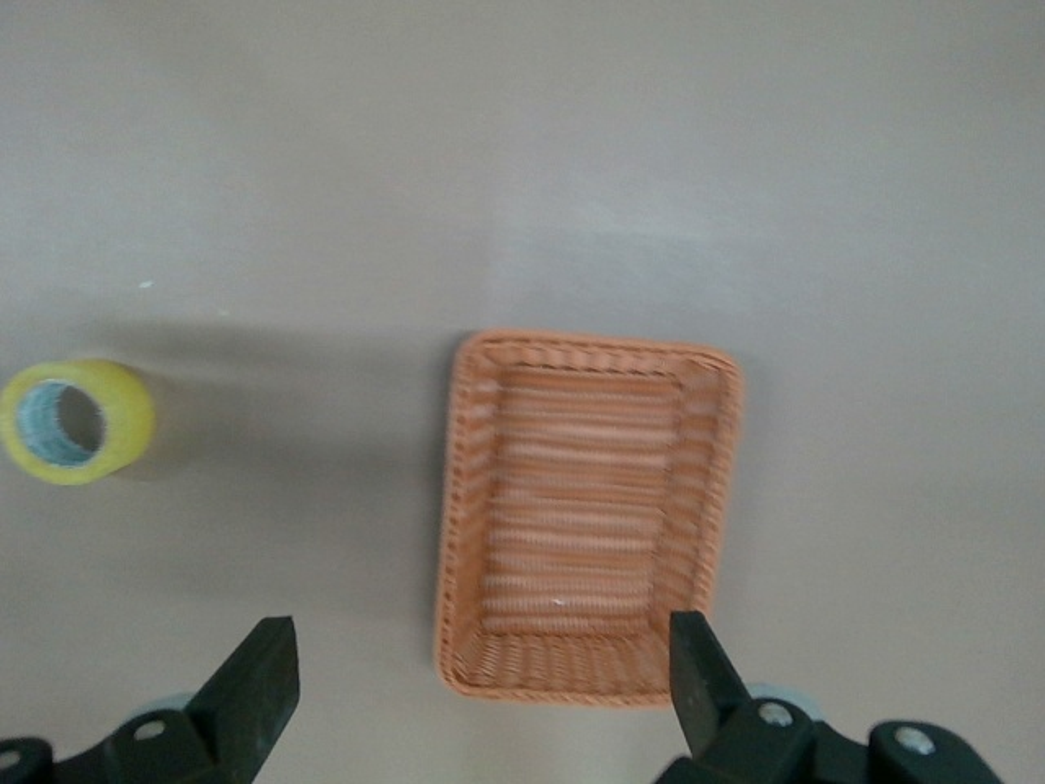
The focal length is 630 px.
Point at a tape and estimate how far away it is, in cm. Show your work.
Location: (115, 430)
Opposite edges: (78, 360), (78, 484)
Size in the image = 484 - 360 = 124 px
True size ≈ 10.9 cm
Distance = focal length · true size / size in the image = 630 · 10.9 / 124 = 55.4 cm
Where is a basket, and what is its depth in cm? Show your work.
Location: (586, 347)
Opposite edges: (572, 701), (600, 338)
Size in the image = √((600 - 572)² + (701 - 338)²) = 364 px
True size ≈ 33.5 cm
Distance = focal length · true size / size in the image = 630 · 33.5 / 364 = 58.0 cm
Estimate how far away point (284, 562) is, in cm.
61.4
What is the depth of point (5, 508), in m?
0.603
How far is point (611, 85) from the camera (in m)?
0.549
